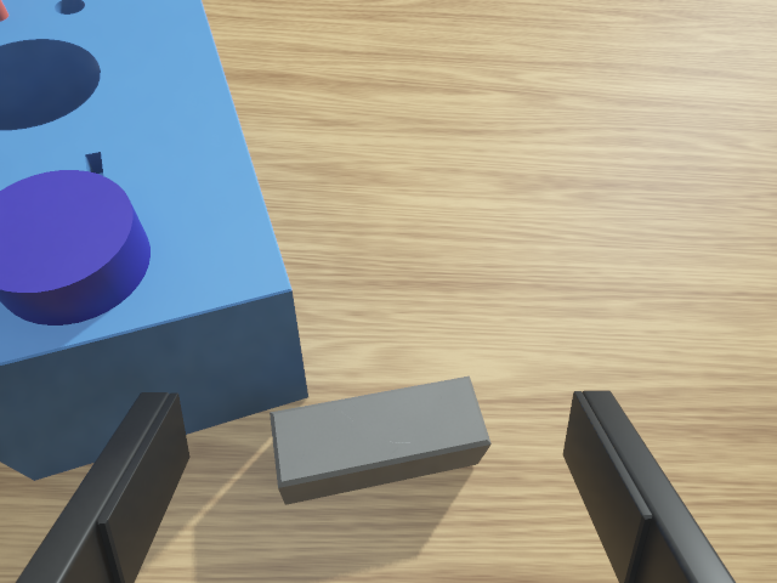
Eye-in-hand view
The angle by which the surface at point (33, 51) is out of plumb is 0 deg.
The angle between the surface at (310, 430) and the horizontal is 0 deg.
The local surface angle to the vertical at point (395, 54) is 90 deg.
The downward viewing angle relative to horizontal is 57 deg.
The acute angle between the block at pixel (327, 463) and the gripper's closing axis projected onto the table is 12 deg.
